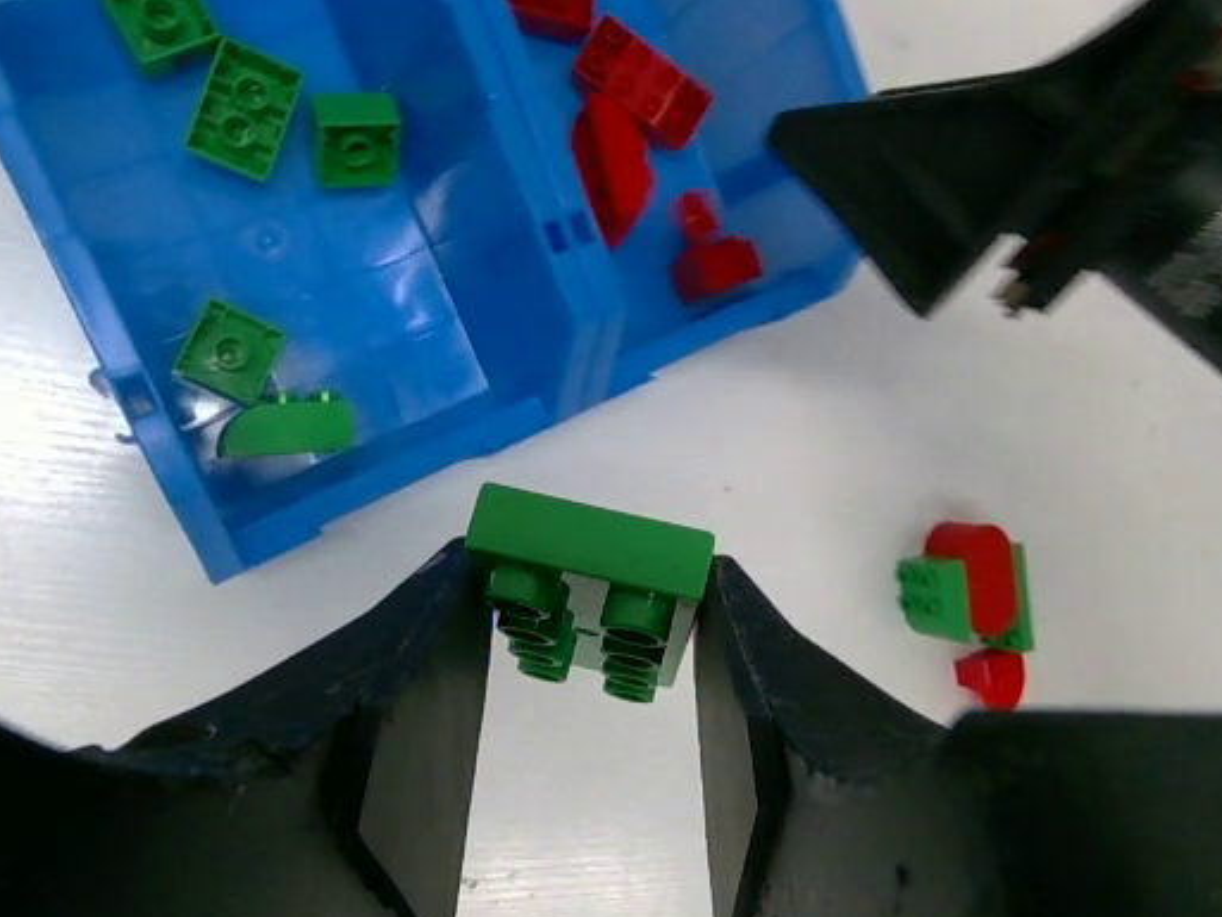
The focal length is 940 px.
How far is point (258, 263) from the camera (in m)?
0.378
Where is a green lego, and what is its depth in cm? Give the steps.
Location: (244, 110)
Edges: (224, 166), (266, 54)
Apparent span = sqrt((266 - 224)^2 + (166 - 54)^2) = 120 px
Physical span ≈ 4.7 cm
Distance from the camera = focal length * physical span / apparent span = 940 * 4.7 / 120 = 36.8 cm
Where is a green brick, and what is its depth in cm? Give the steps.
Location: (356, 122)
Edges: (357, 94), (357, 186)
Apparent span = 186 - 94 = 92 px
Physical span ≈ 3.7 cm
Distance from the camera = focal length * physical span / apparent span = 940 * 3.7 / 92 = 37.8 cm
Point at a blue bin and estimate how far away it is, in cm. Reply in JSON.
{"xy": [456, 298], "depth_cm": 40.7}
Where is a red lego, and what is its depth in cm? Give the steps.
Location: (620, 63)
Edges: (589, 43), (697, 125)
Apparent span = sqrt((697 - 589)^2 + (125 - 43)^2) = 136 px
Physical span ≈ 6.2 cm
Distance from the camera = focal length * physical span / apparent span = 940 * 6.2 / 136 = 42.9 cm
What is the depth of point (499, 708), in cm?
42.7
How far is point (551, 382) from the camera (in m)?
0.363
